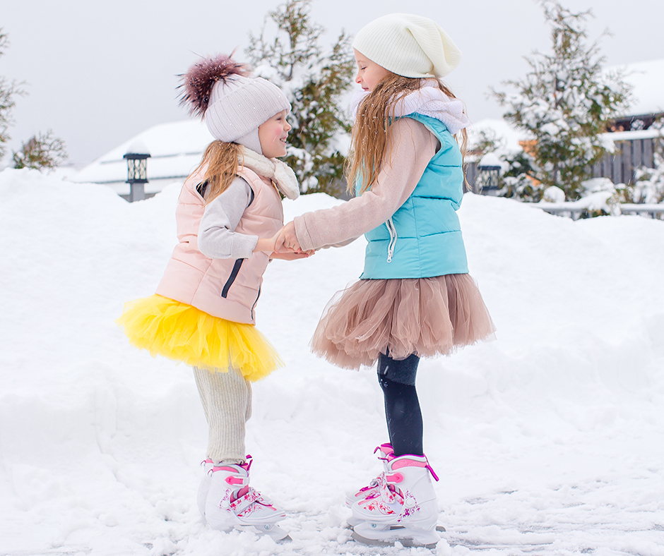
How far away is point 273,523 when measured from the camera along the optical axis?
212 centimetres

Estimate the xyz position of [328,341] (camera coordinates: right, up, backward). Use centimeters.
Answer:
(-1, -22, -218)

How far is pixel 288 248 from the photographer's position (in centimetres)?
196

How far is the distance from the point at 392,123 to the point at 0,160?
11352mm

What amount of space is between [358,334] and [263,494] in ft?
3.12

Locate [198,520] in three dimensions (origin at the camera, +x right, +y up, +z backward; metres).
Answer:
(-0.47, -0.86, -2.22)

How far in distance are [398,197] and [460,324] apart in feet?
1.58

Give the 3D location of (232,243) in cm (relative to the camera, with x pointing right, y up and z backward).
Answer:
(-31, 10, -192)

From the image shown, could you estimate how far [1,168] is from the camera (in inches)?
517

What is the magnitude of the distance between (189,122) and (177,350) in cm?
2153

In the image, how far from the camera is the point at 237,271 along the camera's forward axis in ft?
6.82

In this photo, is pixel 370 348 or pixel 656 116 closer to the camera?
pixel 370 348

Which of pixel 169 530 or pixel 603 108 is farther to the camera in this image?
pixel 603 108

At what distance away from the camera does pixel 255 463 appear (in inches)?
112

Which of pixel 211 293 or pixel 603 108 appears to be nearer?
pixel 211 293

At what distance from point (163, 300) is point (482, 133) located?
38.7 ft

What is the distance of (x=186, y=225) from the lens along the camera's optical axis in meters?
2.12

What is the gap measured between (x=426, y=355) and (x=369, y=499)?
542 mm

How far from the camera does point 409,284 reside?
2.03m

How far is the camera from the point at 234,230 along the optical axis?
6.64 ft

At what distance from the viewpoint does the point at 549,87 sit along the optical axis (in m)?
11.9
